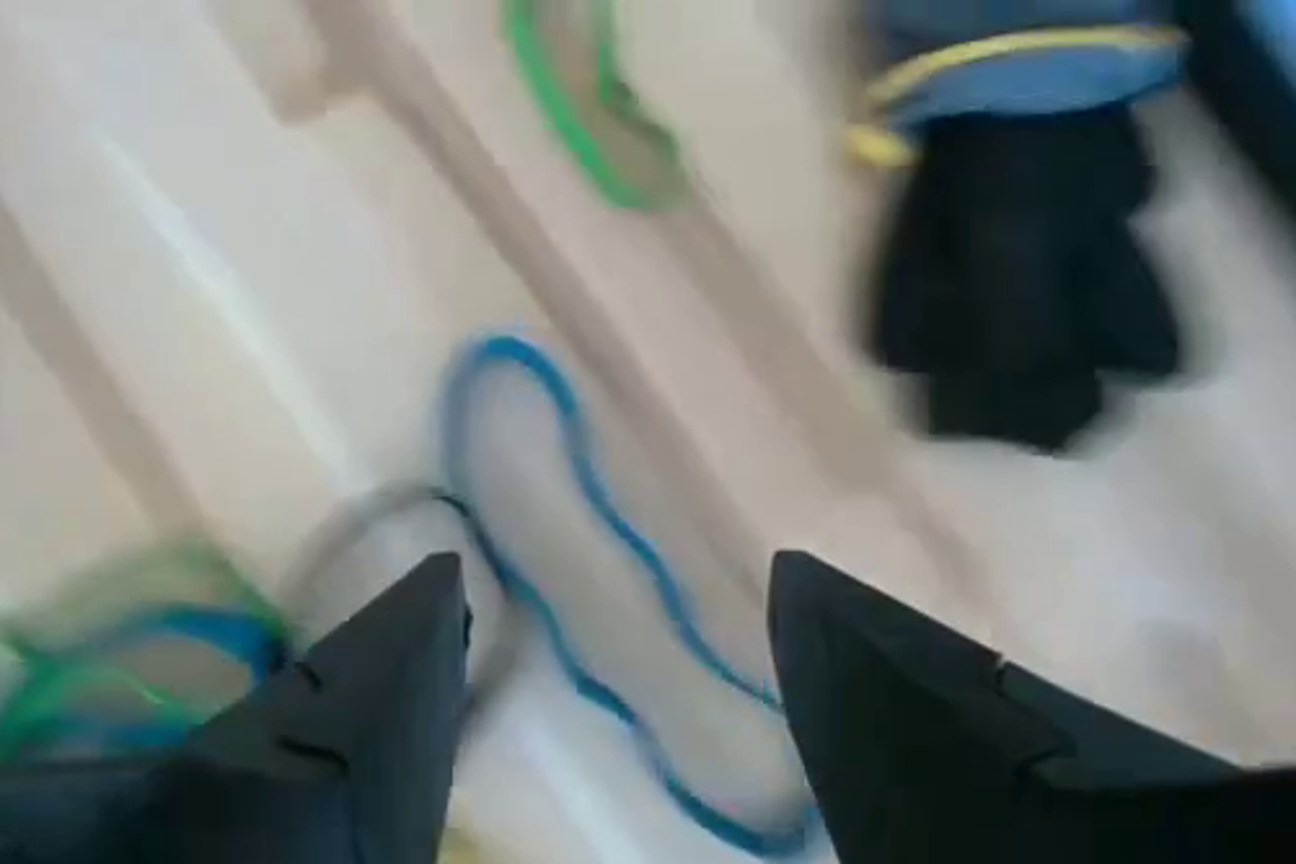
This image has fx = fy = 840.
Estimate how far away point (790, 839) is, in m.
0.23
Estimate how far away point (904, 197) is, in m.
0.24
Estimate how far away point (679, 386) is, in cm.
23.7
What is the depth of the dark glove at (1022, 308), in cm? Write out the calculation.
Actual span ≈ 8.6 cm
Edge pixels: (1010, 117), (1032, 447)
Span in the image = √((1032 − 1010)² + (447 − 117)²) = 331 px
Distance = focal length × actual span / span in the image = 840 × 8.6 / 331 = 21.8 cm
